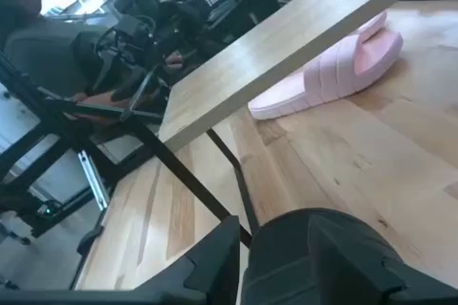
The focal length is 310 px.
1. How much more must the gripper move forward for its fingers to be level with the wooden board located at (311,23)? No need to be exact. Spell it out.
eighteen centimetres
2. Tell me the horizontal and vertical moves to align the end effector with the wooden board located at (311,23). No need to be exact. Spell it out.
four centimetres right, eight centimetres up
